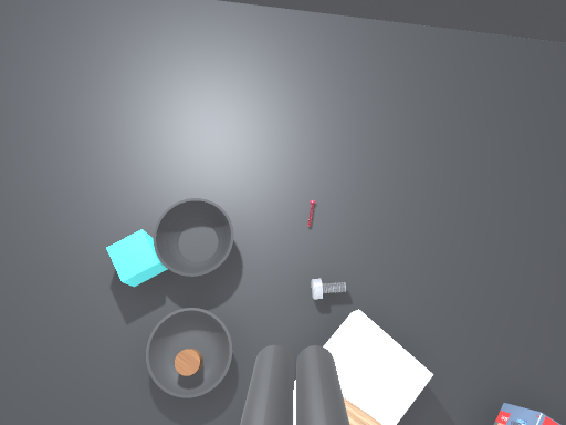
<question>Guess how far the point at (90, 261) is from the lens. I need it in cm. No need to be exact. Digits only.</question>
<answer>52</answer>
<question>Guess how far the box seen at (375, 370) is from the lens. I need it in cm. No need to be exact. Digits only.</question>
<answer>45</answer>
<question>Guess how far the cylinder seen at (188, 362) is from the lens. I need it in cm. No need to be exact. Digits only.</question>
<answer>47</answer>
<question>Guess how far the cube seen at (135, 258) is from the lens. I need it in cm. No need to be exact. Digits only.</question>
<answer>48</answer>
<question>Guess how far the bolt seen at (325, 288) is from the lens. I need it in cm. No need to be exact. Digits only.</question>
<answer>50</answer>
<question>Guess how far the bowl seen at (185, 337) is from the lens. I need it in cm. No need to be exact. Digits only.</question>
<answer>50</answer>
